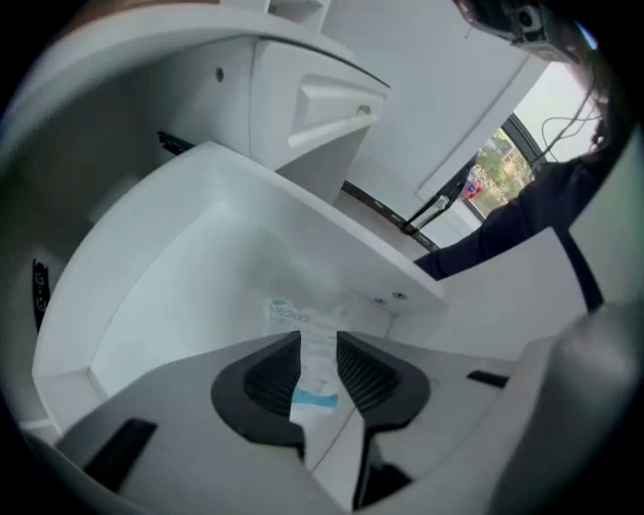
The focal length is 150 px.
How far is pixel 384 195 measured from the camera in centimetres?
91.4

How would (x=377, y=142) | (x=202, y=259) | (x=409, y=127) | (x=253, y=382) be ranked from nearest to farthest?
(x=253, y=382) → (x=202, y=259) → (x=409, y=127) → (x=377, y=142)

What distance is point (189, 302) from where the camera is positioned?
19.5 centimetres

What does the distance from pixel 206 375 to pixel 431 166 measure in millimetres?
1065

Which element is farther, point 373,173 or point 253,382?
point 373,173

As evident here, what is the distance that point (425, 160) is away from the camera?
25.92 inches

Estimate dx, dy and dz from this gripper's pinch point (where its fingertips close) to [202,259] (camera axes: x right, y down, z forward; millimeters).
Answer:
(-208, -49, 111)

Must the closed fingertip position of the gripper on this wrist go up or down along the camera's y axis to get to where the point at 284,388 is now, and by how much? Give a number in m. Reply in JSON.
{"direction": "down", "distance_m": 0.035}

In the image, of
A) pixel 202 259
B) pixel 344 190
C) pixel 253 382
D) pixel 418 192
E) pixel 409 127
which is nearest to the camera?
pixel 253 382

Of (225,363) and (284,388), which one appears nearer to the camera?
(225,363)

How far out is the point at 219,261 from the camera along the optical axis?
0.766 feet

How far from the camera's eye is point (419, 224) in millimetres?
971

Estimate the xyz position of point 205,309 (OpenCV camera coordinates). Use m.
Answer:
(-0.185, 0.086, 0.205)

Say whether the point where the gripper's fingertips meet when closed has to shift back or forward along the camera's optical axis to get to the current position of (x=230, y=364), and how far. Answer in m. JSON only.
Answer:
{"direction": "back", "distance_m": 0.053}

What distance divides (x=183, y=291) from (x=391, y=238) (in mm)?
1104

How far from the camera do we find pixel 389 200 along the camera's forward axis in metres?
0.927

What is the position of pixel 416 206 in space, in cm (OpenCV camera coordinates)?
(63.1, -33.0, 88.6)

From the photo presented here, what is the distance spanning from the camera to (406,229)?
1039 millimetres

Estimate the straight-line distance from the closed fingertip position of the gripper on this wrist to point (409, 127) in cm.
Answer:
94.9

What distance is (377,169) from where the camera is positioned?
0.804 meters

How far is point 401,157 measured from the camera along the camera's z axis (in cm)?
69.9

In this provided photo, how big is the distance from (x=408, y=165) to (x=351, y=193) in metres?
0.397

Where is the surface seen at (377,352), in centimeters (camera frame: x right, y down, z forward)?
(3.1, 5.2, 7.1)

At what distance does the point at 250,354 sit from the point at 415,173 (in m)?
1.036

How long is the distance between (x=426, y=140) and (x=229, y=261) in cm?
99.0

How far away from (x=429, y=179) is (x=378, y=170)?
0.305 m

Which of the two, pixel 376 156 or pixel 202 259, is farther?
pixel 376 156
